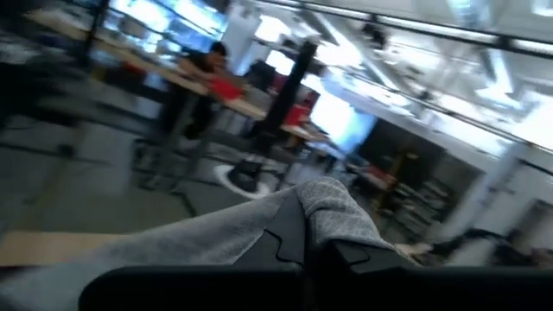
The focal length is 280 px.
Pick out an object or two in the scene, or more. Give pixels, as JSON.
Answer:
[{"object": "grey shirt", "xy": [324, 203]}]

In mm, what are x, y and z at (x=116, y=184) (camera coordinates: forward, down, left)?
(2140, 212, 1244)

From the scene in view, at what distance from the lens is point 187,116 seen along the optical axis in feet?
7.989

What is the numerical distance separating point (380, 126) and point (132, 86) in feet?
7.332

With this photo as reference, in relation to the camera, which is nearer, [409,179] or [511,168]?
[409,179]

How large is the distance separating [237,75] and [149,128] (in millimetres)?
987

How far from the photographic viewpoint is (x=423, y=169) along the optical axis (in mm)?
2161

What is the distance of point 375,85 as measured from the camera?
4.383 meters

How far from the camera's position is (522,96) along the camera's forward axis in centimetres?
325.1

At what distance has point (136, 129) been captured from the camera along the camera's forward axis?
2619 millimetres

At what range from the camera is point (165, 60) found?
2357 millimetres

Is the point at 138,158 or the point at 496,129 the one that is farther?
the point at 496,129

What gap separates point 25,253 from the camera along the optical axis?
1.763ft

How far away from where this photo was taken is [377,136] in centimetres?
248.2

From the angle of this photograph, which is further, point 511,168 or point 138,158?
point 511,168

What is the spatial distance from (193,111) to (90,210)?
112.3 centimetres

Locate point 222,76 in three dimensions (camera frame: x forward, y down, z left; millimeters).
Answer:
(2597, -748, 513)

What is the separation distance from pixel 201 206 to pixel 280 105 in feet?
4.048
